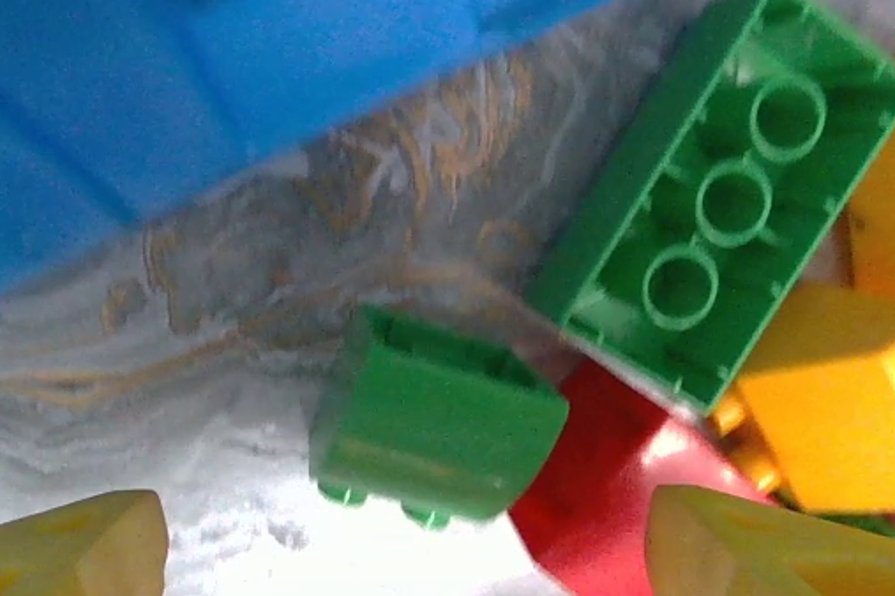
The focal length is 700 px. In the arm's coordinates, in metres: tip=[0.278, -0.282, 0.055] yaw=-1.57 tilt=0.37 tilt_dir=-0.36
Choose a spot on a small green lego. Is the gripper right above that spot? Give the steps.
Small green lego: pixel (433, 415)
Where the gripper would land: (391, 486)
Error right in the picture ≈ 0.006 m
Error up in the picture ≈ 0.012 m
Picture right, in the arm's axes = (cos(yaw), sin(yaw)) = (cos(-1.57), sin(-1.57)) = (0.001, -1.000)
Picture up, in the arm's axes = (-sin(yaw), cos(yaw)) = (1.000, 0.001)
Move = error right × picture right + error up × picture up = 0.006 × (0.001, -1.000) + 0.012 × (1.000, 0.001) = (0.012, -0.006) m
New position = tip + move = (0.278, -0.282) + (0.012, -0.006) = (0.290, -0.288) m
Length of the move = √(0.012² + (-0.006)²) = 0.013 m
Lined up (within 0.02 m)? 0.013 < 0.02, so yes
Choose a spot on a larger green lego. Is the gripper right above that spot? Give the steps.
Larger green lego: pixel (721, 207)
Where the gripper would land: (391, 486)
Error right in the picture ≈ 0.057 m
Error up in the picture ≈ 0.042 m
Picture right, in the arm's axes = (cos(yaw), sin(yaw)) = (cos(-1.57), sin(-1.57)) = (0.001, -1.000)
Picture up, in the arm's axes = (-sin(yaw), cos(yaw)) = (1.000, 0.001)
Move = error right × picture right + error up × picture up = 0.057 × (0.001, -1.000) + 0.042 × (1.000, 0.001) = (0.042, -0.057) m
New position = tip + move = (0.278, -0.282) + (0.042, -0.057) = (0.320, -0.339) m
Length of the move = √(0.042² + (-0.057)²) = 0.071 m
Lined up (within 0.02 m)? 0.071 ≥ 0.02, so no
